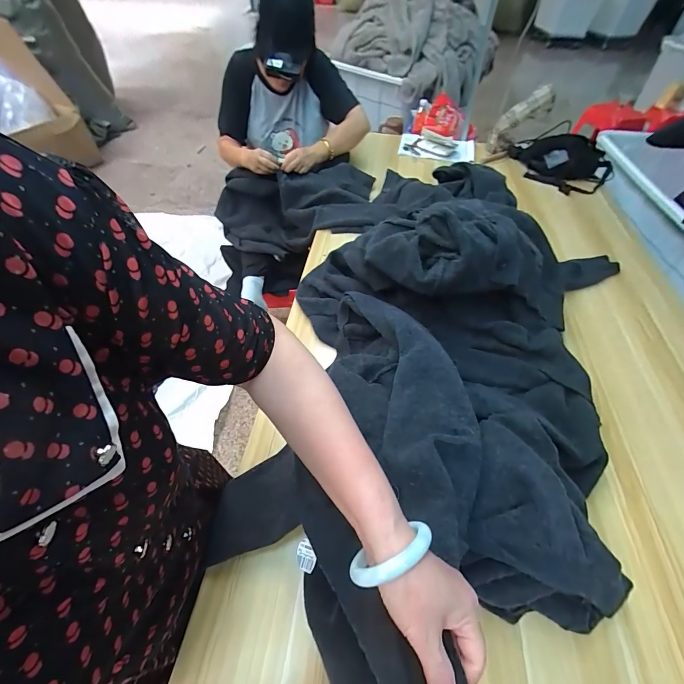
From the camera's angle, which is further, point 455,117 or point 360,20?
point 360,20

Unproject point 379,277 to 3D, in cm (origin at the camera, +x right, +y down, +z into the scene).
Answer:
(7.9, -13.4, 68.2)

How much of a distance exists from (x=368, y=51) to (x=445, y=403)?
2012 millimetres

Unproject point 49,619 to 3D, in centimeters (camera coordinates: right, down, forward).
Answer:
(-15.9, 15.1, 17.9)

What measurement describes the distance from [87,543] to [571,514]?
49.0cm

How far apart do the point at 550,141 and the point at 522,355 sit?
104.8 cm

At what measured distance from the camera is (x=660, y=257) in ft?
3.690

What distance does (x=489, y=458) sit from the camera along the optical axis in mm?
438

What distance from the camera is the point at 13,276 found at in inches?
5.67

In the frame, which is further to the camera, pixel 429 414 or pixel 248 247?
pixel 248 247

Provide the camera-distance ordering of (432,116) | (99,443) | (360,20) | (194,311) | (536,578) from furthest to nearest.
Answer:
1. (360,20)
2. (432,116)
3. (536,578)
4. (194,311)
5. (99,443)

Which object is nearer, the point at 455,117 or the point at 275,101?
the point at 275,101

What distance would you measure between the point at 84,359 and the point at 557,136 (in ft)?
5.264

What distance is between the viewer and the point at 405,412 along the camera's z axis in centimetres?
46.1

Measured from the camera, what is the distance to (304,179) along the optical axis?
105.3cm

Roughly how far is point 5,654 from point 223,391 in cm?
128.4

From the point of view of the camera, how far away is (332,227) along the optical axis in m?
0.984

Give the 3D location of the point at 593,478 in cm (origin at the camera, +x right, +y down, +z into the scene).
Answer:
(40.8, 22.2, 53.5)

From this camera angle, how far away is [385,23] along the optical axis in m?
1.620

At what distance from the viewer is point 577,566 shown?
1.266ft

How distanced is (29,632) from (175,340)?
16.7 centimetres

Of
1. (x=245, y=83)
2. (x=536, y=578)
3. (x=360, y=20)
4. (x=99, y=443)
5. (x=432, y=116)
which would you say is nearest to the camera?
(x=99, y=443)

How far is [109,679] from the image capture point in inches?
12.24
